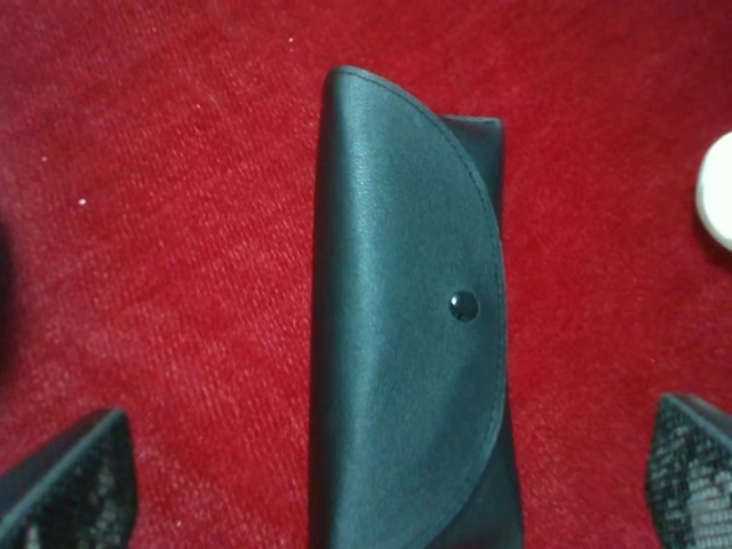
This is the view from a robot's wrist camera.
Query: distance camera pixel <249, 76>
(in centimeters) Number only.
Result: 28
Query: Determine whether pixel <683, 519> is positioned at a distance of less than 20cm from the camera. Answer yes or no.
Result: Yes
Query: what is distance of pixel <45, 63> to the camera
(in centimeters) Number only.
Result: 28
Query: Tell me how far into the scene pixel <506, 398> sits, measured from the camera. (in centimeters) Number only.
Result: 23
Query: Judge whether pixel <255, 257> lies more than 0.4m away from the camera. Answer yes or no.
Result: No
